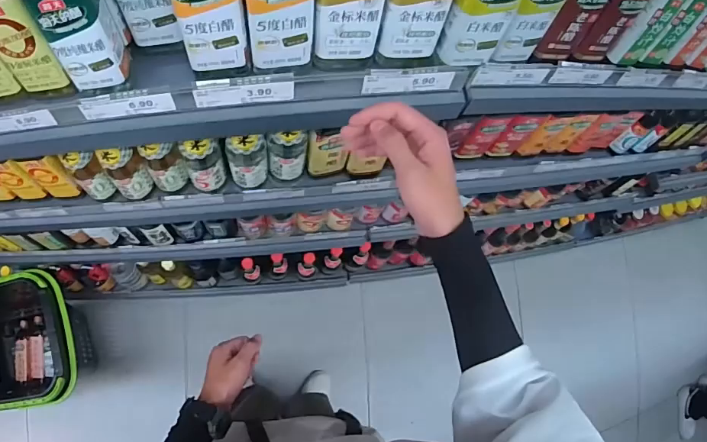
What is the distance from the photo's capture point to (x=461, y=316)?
451 mm

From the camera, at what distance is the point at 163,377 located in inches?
53.08

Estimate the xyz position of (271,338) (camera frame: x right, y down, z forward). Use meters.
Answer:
(-0.236, 0.358, 1.376)

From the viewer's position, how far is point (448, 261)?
1.409ft

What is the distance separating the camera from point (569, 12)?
1.437 ft

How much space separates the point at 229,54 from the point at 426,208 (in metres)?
0.238

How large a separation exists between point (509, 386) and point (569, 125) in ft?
1.664

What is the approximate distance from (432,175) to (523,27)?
0.211 m

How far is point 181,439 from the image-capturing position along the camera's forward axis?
19.68 inches

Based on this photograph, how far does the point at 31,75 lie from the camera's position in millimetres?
382

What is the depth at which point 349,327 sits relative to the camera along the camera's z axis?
1.492 m

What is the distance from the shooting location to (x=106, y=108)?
41.7cm

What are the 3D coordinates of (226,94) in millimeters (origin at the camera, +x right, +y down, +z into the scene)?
(-124, -126, 440)

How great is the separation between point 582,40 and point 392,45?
249 millimetres

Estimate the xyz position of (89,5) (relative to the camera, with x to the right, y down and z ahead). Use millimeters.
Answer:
(-220, -187, 324)

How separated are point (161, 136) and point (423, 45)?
1.160 feet

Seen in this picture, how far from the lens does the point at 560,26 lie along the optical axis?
46.3cm
